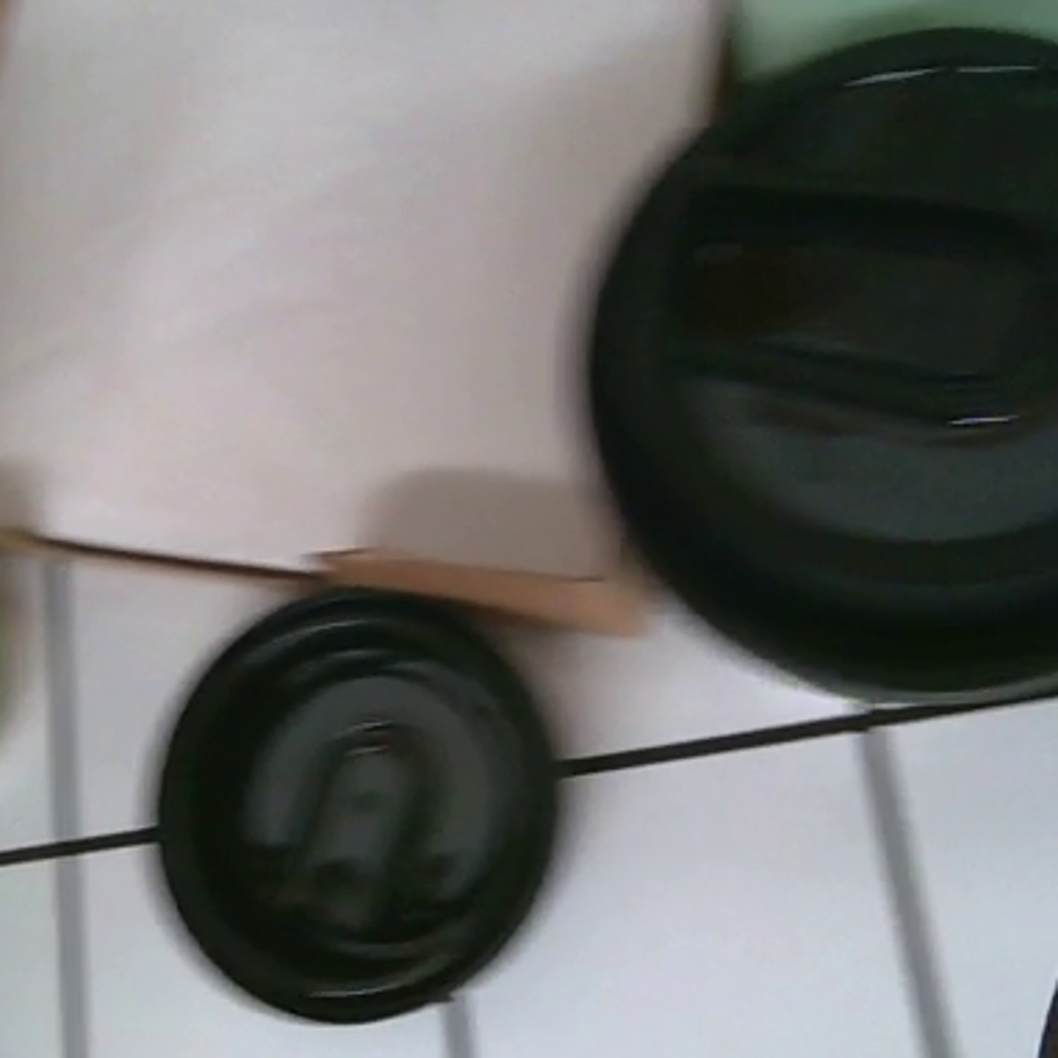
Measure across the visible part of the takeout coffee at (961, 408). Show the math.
Actual size: about 8.1 cm
Endpoints: (842, 51), (1051, 676)
Size in the image = sqrt((1051 - 842)^2 + (676 - 51)^2) = 659 px
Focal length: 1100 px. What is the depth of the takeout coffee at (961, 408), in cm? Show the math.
Depth = focal length * actual size / size in the image = 1100 * 8.1 / 659 = 13.5 cm
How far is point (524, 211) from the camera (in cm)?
24.7
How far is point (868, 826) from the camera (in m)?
0.230
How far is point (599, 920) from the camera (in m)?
0.241
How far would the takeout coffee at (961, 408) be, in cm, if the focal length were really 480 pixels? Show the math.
Depth = focal length * actual size / size in the image = 480 * 8.1 / 659 = 5.9 cm
